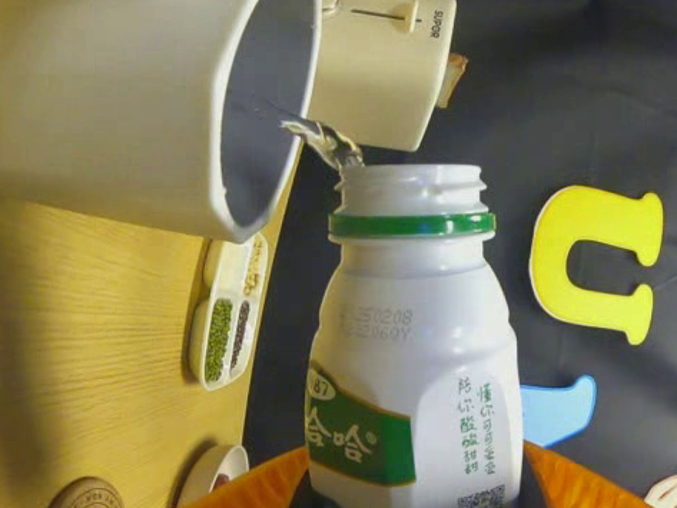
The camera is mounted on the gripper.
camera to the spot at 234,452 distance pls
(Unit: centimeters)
43.1 cm or so.

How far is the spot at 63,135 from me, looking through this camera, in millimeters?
Around 106 mm.

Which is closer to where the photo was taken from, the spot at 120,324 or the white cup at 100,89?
The white cup at 100,89, I think.

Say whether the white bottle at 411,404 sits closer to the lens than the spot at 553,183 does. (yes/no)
Yes.

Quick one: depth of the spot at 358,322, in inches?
It's roughly 4.0 in from the lens.

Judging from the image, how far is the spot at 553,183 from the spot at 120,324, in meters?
roughly 0.880 m

